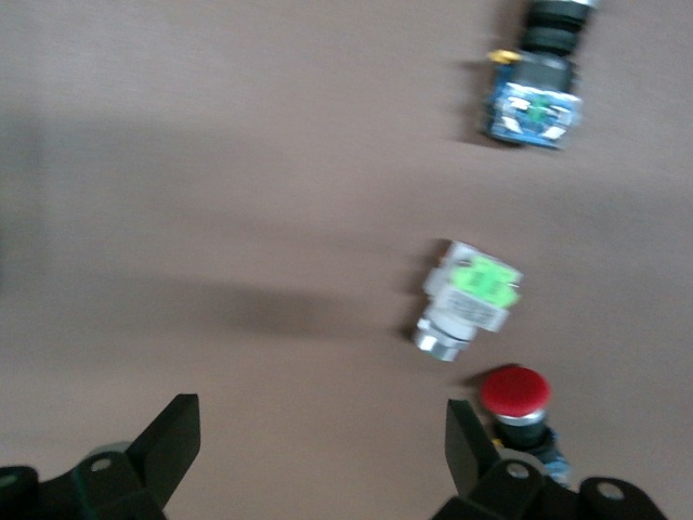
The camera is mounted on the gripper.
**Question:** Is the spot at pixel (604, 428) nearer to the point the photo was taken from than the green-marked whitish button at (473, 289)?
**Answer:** No

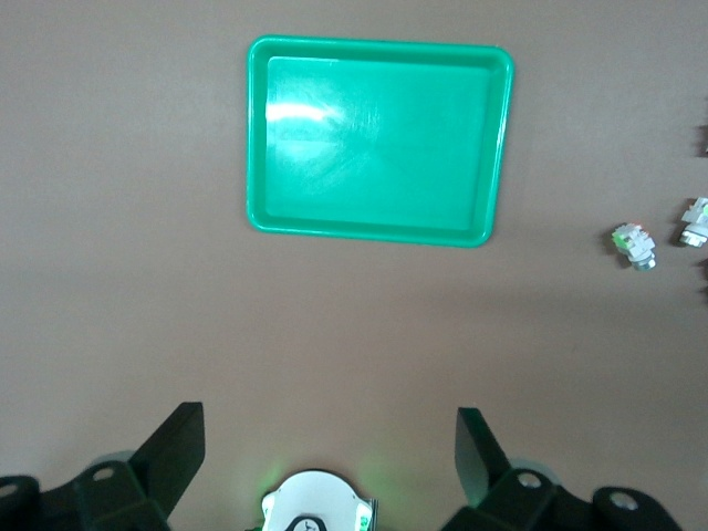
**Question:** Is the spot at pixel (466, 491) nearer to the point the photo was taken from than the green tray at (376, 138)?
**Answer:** Yes

